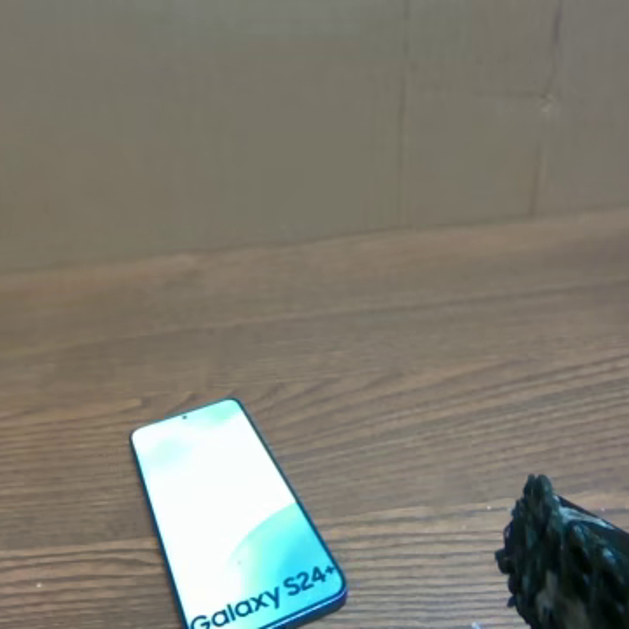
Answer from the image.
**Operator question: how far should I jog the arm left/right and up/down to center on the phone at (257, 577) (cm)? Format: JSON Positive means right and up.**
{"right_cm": 0.4, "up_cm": -15.3}

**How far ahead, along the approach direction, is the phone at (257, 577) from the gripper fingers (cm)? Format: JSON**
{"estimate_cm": 11.2}

